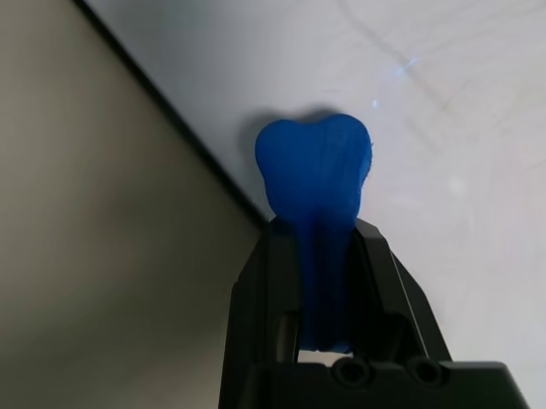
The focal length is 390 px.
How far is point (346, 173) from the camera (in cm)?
12.1
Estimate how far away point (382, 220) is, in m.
0.158
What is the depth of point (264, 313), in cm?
8.4
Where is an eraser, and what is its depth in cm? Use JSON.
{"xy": [313, 178], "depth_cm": 12.0}
